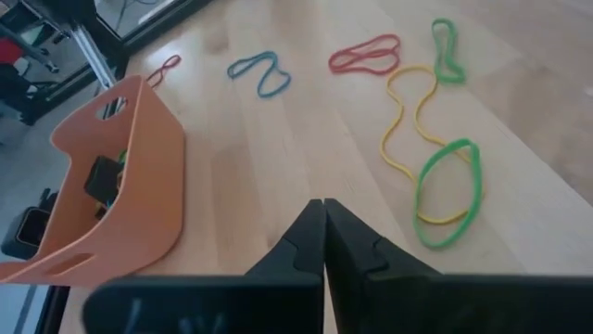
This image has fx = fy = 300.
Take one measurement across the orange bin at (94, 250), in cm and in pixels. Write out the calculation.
Real span ≈ 19.4 cm
Opposite edges: (75, 285), (153, 90)
Apparent span = √((153 − 75)² + (285 − 90)²) = 210 px
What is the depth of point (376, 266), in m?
0.062
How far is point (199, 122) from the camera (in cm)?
36.9
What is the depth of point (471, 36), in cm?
25.3
